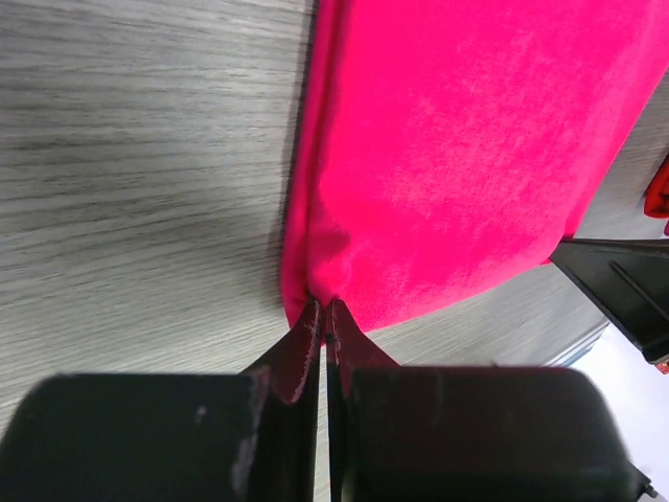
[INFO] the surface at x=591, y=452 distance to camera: 3 cm
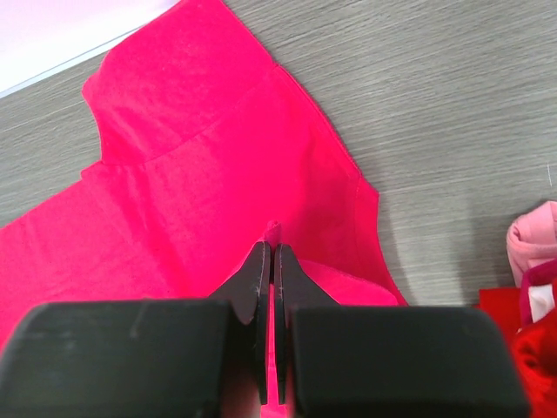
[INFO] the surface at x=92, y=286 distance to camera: 42 cm
